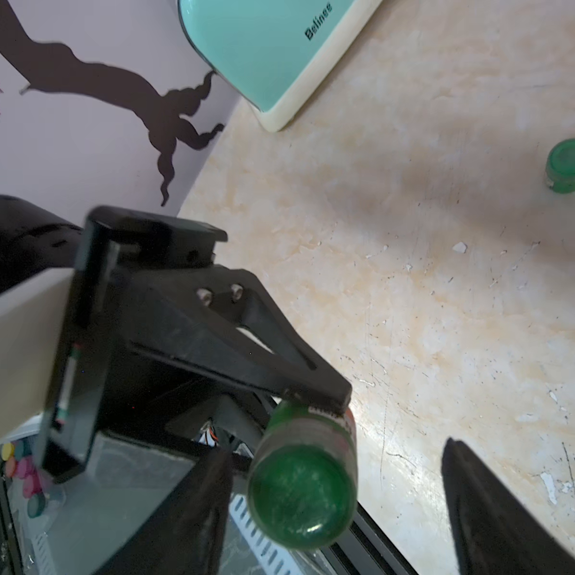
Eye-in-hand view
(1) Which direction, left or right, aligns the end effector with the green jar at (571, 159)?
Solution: right
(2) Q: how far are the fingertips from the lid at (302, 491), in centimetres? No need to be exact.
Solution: about 1 cm
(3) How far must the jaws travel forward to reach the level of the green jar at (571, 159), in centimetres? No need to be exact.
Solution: about 22 cm
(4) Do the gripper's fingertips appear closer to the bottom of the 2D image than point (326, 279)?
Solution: yes
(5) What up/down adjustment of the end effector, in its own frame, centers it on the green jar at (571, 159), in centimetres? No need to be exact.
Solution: 5 cm up
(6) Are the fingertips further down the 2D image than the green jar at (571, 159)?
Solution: yes
